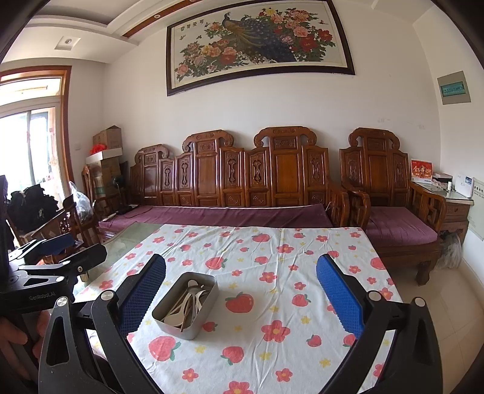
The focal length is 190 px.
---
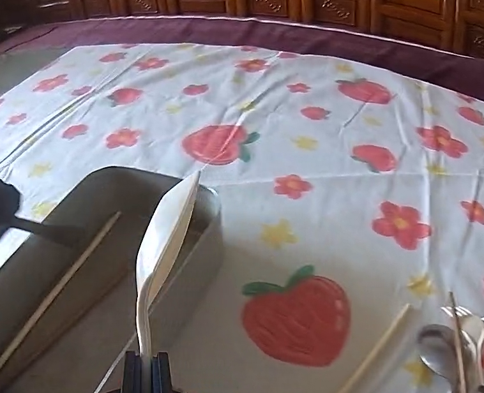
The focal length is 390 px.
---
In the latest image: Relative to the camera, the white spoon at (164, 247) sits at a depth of 14 centimetres.
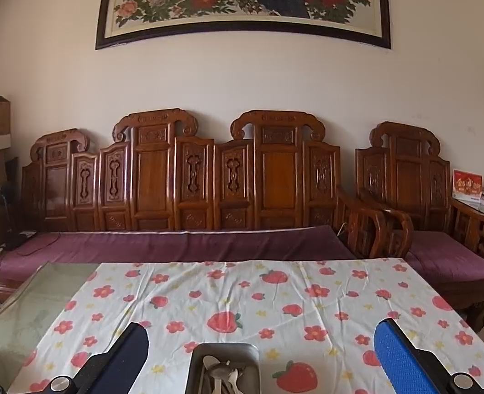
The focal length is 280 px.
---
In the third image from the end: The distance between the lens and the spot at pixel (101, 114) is 185 centimetres.
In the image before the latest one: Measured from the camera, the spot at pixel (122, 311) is 27 centimetres away.
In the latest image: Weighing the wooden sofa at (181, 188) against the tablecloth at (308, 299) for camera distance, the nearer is the tablecloth.
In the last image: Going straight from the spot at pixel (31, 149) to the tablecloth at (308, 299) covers 196 centimetres.
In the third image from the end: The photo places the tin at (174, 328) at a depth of 34 centimetres.
